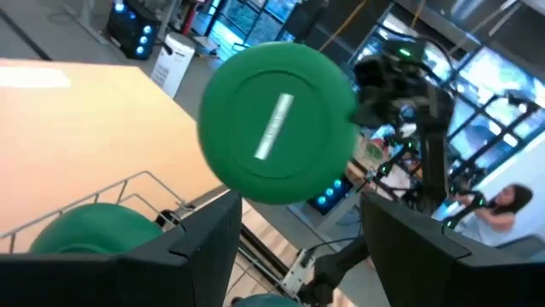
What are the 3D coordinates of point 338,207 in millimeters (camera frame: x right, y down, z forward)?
(538, 439, 2351)

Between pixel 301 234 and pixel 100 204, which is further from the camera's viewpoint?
pixel 301 234

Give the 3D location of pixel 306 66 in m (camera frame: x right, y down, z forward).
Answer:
(0.043, -0.124, 0.383)

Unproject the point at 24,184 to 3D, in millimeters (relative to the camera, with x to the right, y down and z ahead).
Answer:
(-553, 63, 601)

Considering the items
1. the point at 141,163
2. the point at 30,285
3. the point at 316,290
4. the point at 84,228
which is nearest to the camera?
the point at 30,285

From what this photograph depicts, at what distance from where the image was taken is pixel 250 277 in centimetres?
73.6

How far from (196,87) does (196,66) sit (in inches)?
25.84

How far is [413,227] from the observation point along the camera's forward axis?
7.3cm

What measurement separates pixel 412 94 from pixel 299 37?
12.639 feet

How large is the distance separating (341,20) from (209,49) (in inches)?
78.12

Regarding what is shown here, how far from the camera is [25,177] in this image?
615 mm

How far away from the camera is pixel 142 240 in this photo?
35.8 cm

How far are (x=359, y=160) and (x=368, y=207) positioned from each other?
2202 millimetres

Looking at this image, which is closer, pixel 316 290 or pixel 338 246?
pixel 316 290

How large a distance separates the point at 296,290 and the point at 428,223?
77.0cm

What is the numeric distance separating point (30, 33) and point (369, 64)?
3.015 meters

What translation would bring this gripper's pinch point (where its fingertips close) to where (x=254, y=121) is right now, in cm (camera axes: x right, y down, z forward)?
(-4.0, -6.8, 28.5)

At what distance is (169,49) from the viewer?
146.7 centimetres

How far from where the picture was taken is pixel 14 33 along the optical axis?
218.2 centimetres

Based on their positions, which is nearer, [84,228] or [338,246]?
[84,228]

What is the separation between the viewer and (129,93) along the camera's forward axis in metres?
1.087

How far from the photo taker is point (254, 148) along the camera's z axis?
0.399m

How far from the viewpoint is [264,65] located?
1.269 feet

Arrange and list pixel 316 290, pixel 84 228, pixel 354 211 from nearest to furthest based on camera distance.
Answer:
1. pixel 84 228
2. pixel 316 290
3. pixel 354 211

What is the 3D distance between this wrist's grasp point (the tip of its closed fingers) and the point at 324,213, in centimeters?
263.2

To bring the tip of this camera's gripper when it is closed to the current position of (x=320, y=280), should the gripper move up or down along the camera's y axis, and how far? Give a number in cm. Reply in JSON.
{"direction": "down", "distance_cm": 28.6}

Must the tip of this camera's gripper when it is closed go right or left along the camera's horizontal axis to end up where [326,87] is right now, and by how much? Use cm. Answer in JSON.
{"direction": "right", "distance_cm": 6.1}
